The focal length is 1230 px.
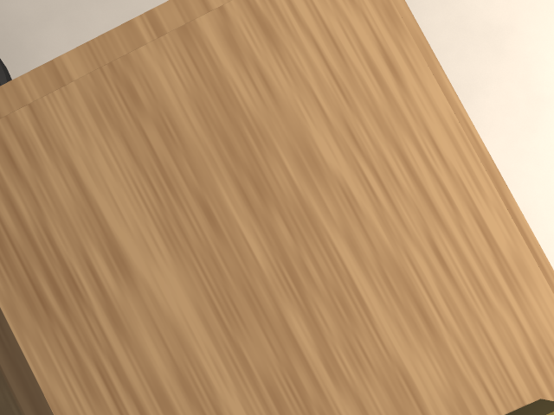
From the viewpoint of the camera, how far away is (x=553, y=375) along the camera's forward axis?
0.415 m

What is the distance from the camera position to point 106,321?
0.417m

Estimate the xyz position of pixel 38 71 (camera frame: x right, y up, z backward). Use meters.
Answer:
(-0.083, 0.047, -0.426)

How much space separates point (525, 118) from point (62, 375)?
1.801 ft

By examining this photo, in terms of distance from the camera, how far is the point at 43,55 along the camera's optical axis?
0.892 m

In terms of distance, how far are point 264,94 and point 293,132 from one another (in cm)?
1.7

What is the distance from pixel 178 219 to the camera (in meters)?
0.421

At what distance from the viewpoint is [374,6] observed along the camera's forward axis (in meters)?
0.429

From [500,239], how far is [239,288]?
0.091 meters

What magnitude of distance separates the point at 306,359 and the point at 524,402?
7.5 cm

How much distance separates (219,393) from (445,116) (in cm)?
12.3

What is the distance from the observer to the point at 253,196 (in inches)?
16.59

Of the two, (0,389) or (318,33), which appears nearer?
(318,33)

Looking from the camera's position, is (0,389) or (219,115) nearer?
(219,115)

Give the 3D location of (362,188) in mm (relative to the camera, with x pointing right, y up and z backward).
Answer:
(29, 6, -422)

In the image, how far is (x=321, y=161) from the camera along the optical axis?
0.423 metres

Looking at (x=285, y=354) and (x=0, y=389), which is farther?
(x=0, y=389)

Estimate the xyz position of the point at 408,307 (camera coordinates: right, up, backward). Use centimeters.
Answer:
(4.5, -3.4, -41.7)

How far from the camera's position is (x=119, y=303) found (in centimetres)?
41.7

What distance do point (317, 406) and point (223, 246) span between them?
6.3 centimetres

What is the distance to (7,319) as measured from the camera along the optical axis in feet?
1.367
